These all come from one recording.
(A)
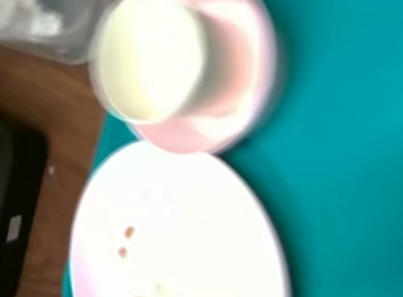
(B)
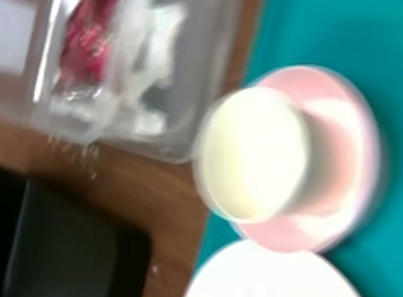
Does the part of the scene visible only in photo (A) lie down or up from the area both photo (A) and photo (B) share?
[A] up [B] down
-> B
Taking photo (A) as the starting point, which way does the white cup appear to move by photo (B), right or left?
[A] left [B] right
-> B
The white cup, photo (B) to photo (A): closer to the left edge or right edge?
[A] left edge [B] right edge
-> A
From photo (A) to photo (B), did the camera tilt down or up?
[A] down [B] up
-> B
